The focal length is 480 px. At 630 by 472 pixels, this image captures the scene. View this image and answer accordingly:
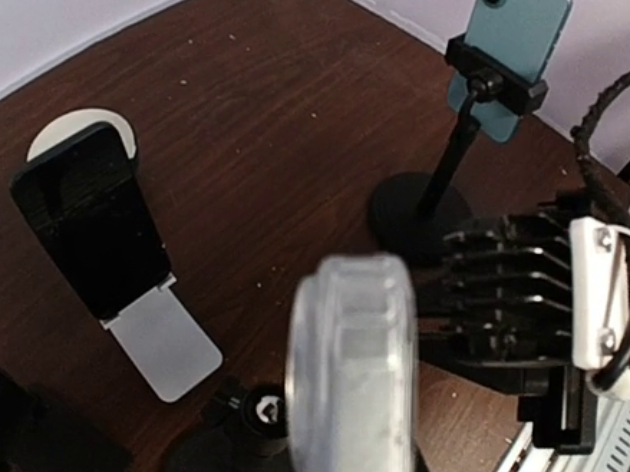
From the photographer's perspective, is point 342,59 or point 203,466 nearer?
point 203,466

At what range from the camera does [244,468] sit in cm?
33.2

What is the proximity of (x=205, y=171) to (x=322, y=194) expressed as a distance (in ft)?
0.411

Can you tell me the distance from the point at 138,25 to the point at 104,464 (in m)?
0.560

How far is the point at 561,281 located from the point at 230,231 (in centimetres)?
39.6

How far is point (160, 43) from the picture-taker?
1.955 feet

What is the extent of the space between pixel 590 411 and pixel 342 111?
0.476m

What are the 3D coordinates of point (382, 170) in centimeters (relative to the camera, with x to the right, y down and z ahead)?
(7.4, -7.3, 52.5)

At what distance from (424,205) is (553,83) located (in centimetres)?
35.3

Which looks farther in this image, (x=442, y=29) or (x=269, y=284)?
(x=442, y=29)

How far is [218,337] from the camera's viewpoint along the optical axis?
1.353ft

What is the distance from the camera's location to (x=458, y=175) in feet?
1.758

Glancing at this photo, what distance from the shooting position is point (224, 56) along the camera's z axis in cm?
59.4

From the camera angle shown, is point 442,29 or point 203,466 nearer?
point 203,466

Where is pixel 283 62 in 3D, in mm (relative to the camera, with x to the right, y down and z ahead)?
(-43, -224, 598)

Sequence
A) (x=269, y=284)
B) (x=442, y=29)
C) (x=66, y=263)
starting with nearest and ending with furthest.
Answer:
(x=66, y=263) < (x=269, y=284) < (x=442, y=29)

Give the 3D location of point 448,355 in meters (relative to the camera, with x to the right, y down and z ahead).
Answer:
(0.050, 0.045, 0.174)

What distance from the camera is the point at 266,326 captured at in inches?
16.66

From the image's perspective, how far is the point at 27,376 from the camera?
368 mm

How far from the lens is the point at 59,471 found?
1.079 feet

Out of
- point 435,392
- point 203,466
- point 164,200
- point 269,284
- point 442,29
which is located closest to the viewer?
point 203,466

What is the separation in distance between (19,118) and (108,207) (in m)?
0.357

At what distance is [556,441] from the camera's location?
15.2 cm
